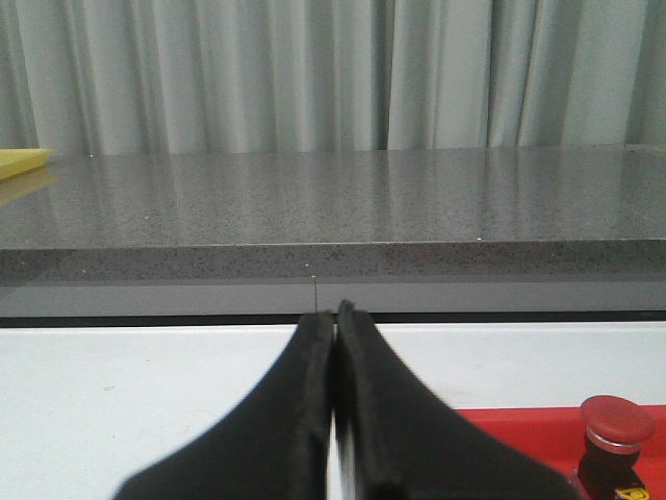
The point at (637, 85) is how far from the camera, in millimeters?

1081 mm

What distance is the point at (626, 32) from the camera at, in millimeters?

1007 mm

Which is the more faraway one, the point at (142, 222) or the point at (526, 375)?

the point at (142, 222)

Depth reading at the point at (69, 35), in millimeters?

1068 mm

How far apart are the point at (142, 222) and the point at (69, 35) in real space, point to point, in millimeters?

645 mm

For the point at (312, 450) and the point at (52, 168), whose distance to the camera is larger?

the point at (52, 168)

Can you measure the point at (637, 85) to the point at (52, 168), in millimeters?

1220 mm

